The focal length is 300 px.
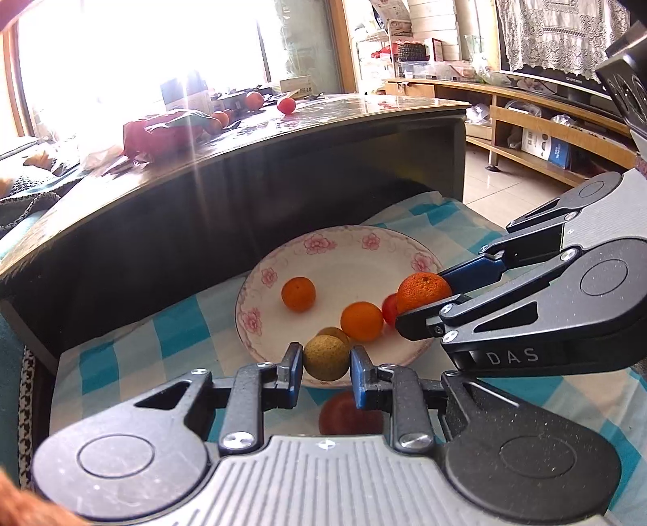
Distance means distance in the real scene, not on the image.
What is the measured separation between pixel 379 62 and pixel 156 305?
83.24 inches

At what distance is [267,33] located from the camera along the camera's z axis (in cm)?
190.4

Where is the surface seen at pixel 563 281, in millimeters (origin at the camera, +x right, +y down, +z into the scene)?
(80, 0, 78)

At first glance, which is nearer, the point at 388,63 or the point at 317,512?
the point at 317,512

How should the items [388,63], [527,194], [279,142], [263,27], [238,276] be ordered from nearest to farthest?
[279,142] → [238,276] → [527,194] → [388,63] → [263,27]

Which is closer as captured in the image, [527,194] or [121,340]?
[121,340]

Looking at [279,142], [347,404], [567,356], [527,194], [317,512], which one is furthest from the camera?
[527,194]

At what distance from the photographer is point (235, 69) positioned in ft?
6.68

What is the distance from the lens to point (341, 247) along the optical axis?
0.31 metres

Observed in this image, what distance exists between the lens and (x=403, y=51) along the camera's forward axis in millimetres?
1391

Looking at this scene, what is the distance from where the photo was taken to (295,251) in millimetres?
308

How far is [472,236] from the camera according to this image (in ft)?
1.04

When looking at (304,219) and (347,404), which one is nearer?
(347,404)

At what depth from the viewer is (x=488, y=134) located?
109.5cm

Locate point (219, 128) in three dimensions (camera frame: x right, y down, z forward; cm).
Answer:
(-15.0, -21.5, 37.1)

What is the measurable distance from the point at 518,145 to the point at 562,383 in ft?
4.11

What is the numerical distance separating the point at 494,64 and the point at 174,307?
1.57 m

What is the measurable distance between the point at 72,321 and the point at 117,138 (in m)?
0.66

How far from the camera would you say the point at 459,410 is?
7.2 cm

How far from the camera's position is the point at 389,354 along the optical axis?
22.0cm

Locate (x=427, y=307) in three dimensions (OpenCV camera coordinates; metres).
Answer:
(0.053, 0.014, 0.150)

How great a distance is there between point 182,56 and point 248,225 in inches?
101.78

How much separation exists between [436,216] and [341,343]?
0.26 meters
